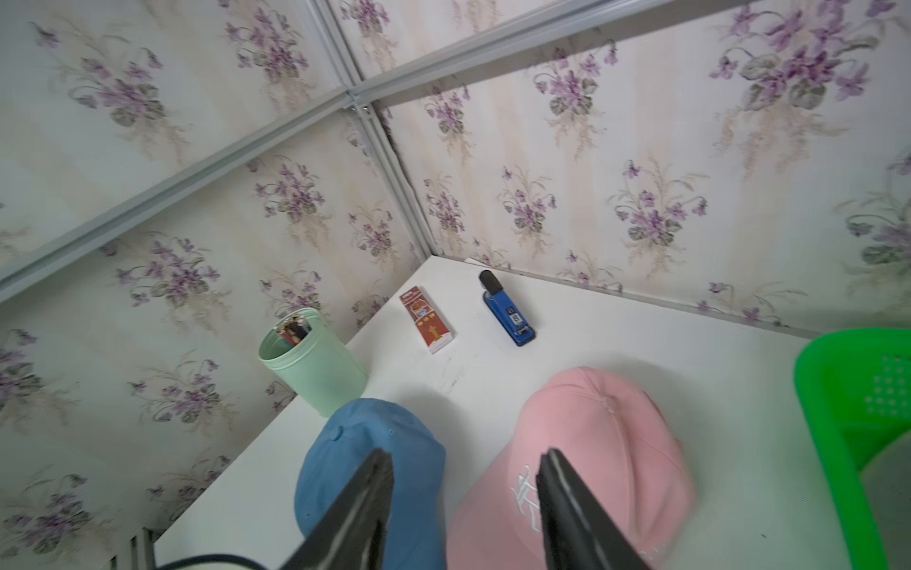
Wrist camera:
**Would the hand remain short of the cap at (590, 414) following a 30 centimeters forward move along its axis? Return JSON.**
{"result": false}

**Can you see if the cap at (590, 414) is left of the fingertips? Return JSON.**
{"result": false}

